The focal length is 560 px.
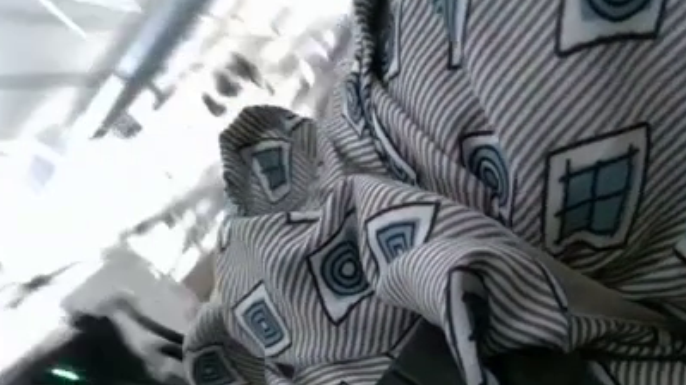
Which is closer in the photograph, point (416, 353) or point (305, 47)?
point (416, 353)

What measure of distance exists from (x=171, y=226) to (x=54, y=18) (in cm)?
141.5

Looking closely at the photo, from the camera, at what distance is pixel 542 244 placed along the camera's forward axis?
0.089 metres

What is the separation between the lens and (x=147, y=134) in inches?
156.06

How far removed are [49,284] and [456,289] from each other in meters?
4.279

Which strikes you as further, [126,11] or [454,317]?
[126,11]

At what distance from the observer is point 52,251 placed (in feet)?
12.654

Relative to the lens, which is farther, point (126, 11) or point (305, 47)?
point (305, 47)

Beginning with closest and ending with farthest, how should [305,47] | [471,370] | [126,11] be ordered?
[471,370]
[126,11]
[305,47]

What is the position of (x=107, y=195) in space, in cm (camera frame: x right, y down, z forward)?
(-153.7, 2.7, 390.6)

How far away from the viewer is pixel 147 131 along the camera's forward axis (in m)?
3.965

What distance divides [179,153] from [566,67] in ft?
13.404

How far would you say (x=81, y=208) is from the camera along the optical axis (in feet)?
12.727

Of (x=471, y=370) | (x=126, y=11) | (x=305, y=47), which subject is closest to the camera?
(x=471, y=370)

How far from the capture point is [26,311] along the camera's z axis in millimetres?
3821

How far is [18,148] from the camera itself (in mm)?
3686

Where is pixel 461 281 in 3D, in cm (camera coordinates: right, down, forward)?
(1.7, 1.2, 7.6)

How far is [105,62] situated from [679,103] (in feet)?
13.468

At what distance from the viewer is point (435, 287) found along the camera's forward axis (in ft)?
0.256

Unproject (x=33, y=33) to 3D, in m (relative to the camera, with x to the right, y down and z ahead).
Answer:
(-1.652, -0.850, 3.296)

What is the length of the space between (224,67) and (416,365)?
13.543 feet

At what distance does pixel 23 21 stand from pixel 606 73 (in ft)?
11.998

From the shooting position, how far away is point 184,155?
4.006 metres
